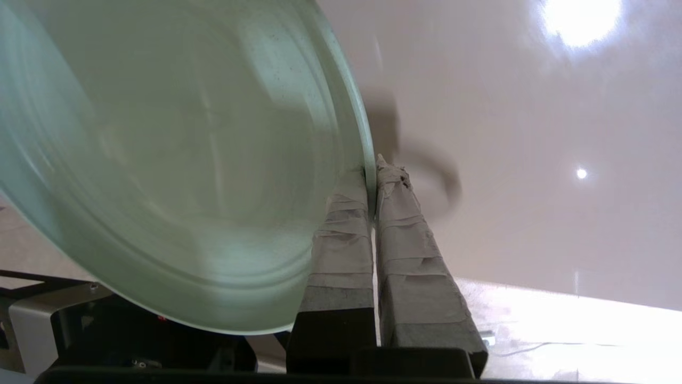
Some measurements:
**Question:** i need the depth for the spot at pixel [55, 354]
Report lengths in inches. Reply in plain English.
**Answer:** Relative to the camera, the spot at pixel [55, 354] sits at a depth of 15.9in.

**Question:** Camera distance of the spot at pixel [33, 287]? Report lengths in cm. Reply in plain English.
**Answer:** From the lens, the spot at pixel [33, 287] is about 41.9cm away.

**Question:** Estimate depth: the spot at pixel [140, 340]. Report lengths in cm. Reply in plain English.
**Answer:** In this image, the depth of the spot at pixel [140, 340] is roughly 39.4cm.

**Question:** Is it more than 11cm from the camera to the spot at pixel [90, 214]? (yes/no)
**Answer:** Yes.

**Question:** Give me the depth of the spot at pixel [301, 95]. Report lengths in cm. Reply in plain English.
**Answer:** The spot at pixel [301, 95] has a depth from the camera of 15.2cm.

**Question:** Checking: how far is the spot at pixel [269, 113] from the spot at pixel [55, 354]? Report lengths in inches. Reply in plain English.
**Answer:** The direct distance between the spot at pixel [269, 113] and the spot at pixel [55, 354] works out to 17.9in.

